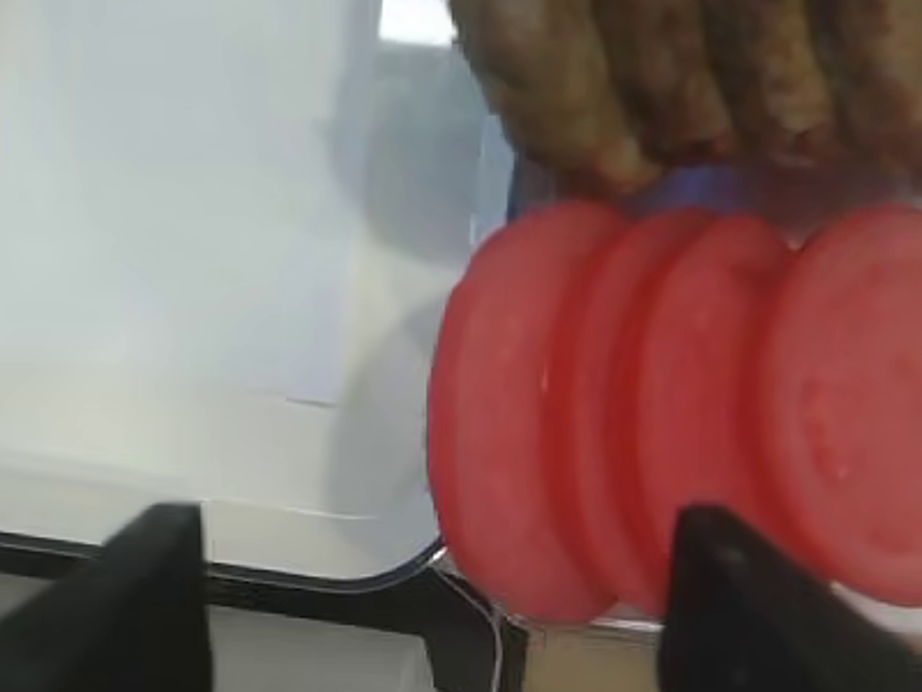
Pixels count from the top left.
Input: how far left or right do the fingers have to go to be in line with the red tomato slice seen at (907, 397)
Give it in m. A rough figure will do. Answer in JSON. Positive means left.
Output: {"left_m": -0.10}
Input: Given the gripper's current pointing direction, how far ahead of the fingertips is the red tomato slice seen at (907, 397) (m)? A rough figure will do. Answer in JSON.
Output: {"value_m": 0.10}
